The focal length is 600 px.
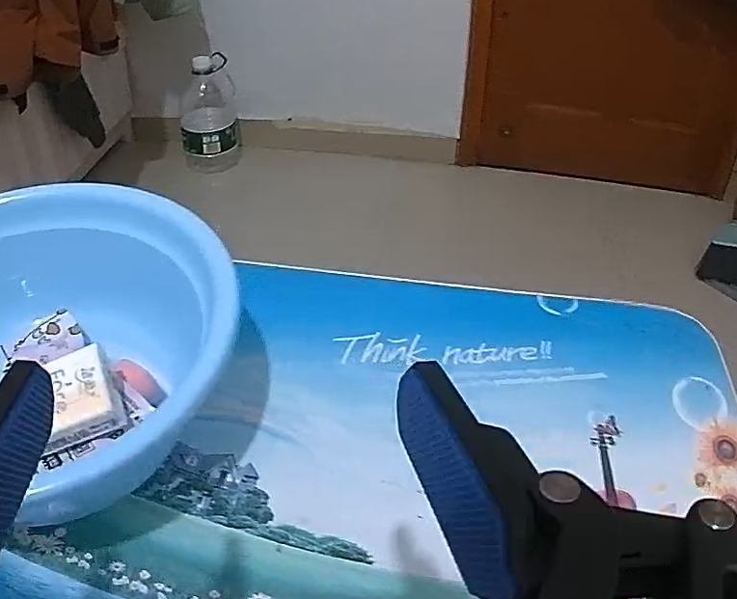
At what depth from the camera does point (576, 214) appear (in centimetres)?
153.3

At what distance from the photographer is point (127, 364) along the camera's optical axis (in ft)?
1.090

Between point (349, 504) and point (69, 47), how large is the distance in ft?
3.260

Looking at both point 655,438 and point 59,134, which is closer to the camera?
point 655,438

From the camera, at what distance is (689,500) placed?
32.3 centimetres

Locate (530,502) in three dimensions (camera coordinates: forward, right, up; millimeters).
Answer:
(82, 25, -30)

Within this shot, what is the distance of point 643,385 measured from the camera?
394 millimetres

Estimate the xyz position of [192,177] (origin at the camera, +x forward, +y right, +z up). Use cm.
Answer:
(156.2, -48.5, 33.6)

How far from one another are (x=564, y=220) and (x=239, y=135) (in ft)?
3.086

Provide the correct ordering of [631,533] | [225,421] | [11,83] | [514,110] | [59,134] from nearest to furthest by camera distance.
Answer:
[631,533]
[225,421]
[11,83]
[59,134]
[514,110]

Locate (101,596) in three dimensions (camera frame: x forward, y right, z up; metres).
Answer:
(0.253, -0.124, -0.158)

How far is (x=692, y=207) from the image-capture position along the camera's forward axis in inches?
62.53

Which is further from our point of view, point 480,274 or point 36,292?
point 480,274

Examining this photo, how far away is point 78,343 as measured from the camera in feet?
1.118

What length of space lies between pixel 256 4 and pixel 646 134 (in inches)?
45.95

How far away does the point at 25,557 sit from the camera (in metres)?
0.259

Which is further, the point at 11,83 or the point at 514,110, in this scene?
the point at 514,110

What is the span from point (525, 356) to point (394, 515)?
0.515 feet

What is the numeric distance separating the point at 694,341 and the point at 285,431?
0.327m

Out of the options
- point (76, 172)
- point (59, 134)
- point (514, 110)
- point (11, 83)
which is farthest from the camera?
point (514, 110)

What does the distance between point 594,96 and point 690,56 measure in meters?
0.317

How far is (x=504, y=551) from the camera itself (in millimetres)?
75

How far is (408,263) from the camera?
1357 millimetres
